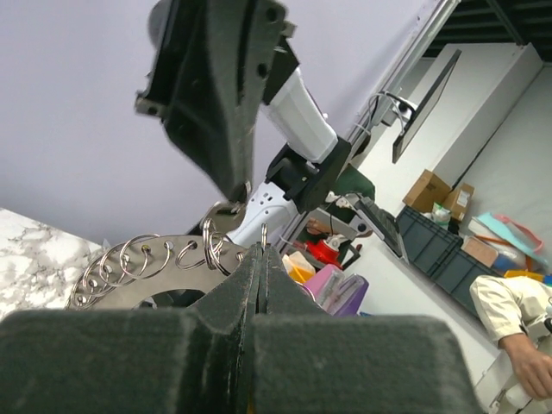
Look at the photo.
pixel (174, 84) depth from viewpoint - 8 in
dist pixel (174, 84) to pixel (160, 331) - 8 in
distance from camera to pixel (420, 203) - 109 in
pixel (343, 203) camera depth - 35 in
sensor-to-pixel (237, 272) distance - 4 in
